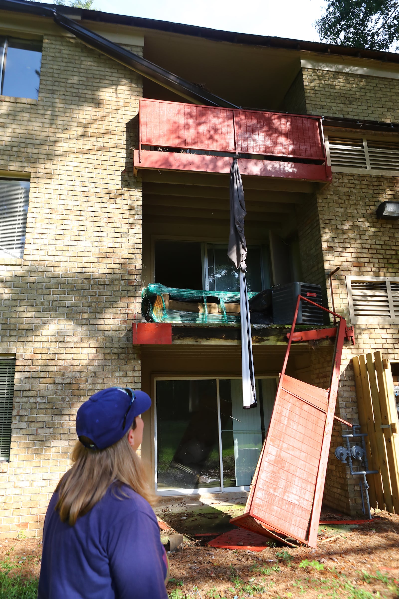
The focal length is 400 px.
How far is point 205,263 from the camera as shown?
9.34 meters

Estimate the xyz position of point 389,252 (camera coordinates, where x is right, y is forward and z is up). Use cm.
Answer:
(396, 834, 98)

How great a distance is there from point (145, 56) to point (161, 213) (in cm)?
360

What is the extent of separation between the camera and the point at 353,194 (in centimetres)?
846

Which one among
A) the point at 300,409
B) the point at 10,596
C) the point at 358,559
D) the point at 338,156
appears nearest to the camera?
the point at 10,596

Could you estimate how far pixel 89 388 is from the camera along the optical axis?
6.52 m

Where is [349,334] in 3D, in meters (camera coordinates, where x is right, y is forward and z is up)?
(2.65, 7.04, -0.62)

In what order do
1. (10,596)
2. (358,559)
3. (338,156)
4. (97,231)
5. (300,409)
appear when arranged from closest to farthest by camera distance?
(10,596) < (358,559) < (300,409) < (97,231) < (338,156)

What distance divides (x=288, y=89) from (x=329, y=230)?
13.6 feet

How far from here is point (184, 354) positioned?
28.2 feet

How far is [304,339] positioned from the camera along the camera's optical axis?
696cm

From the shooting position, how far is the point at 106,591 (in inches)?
51.1

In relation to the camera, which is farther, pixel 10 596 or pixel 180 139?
pixel 180 139

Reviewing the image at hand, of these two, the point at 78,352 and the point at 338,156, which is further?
the point at 338,156

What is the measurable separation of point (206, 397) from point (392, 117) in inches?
301

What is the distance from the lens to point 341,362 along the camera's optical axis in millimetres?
7059

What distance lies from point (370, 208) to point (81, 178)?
5.89 metres

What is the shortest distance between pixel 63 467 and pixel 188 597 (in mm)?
2963

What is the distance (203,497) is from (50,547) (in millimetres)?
7367

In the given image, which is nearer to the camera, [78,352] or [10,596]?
[10,596]

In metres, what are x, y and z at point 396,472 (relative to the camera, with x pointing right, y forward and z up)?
(3.05, 6.18, -2.67)

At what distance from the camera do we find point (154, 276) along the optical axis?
30.0 feet

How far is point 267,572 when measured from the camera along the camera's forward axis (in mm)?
4348
